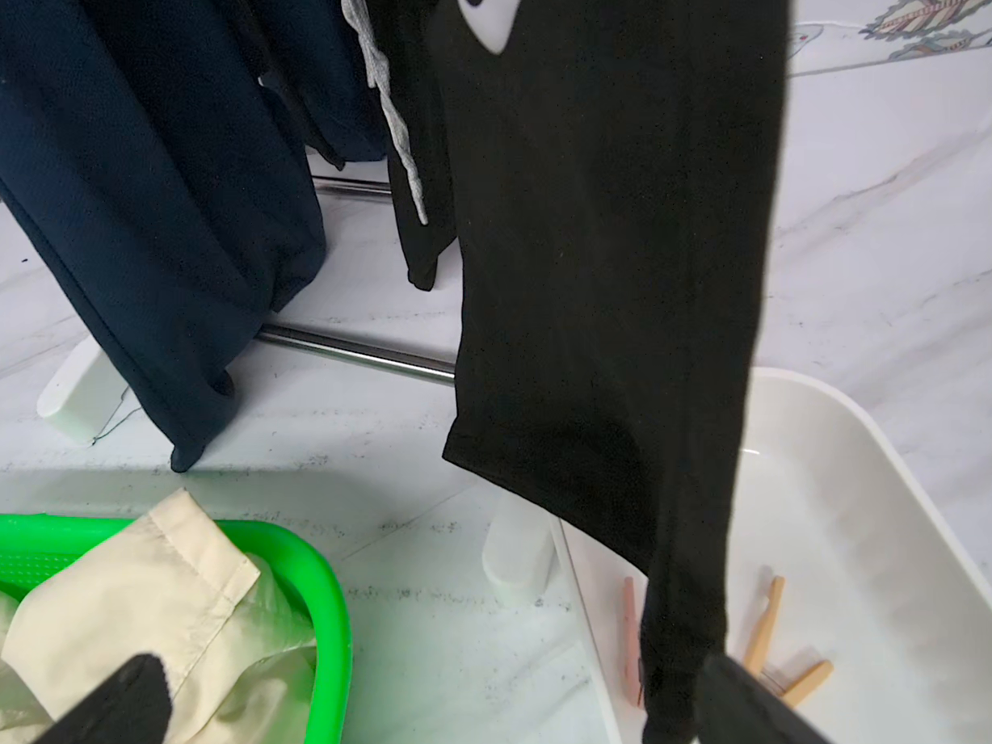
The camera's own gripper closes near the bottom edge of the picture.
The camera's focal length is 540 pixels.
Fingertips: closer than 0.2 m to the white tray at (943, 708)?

no

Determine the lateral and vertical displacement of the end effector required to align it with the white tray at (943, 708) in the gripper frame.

right 0.235 m, down 0.148 m

